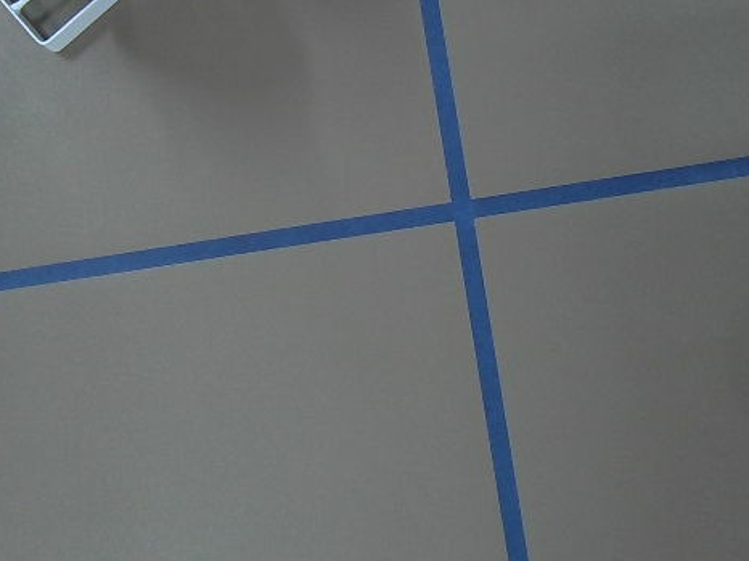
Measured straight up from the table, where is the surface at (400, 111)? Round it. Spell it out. Zero inches
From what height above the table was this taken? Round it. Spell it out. Fifteen inches
